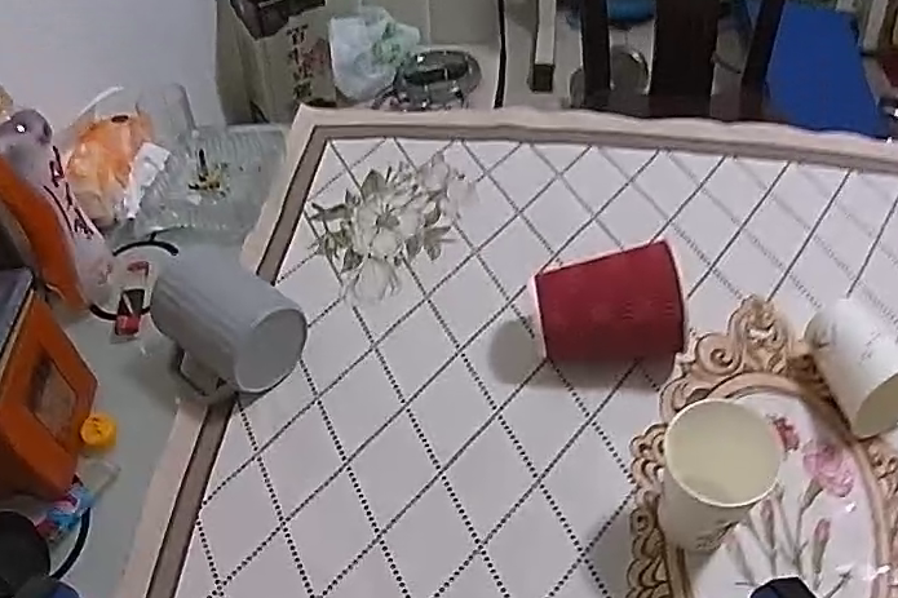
Estimate how far from the lens the red ribbed cup seen at (616,305) is.
A: 0.298 m B: 0.534 m C: 0.956 m
Answer: B: 0.534 m
For my lab report, what is the width of the red ribbed cup seen at (616,305)?
A: 0.100 m B: 0.209 m C: 0.048 m
Answer: A: 0.100 m
how far is it the red ribbed cup seen at (616,305) to the white paper cup seen at (725,456)
A: 0.075 m B: 0.139 m
Answer: B: 0.139 m
Estimate depth: the white paper cup seen at (725,456).
A: 0.222 m B: 0.313 m C: 0.441 m D: 0.622 m
Answer: C: 0.441 m
